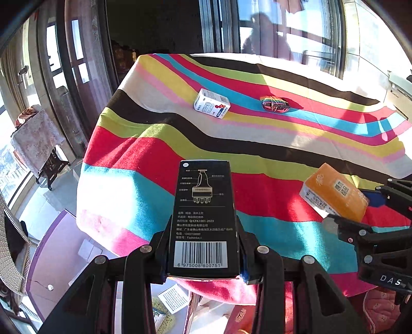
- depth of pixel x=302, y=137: 0.29 m
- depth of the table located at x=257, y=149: 0.26 m
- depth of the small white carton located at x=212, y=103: 0.31 m
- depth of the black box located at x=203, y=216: 0.09 m
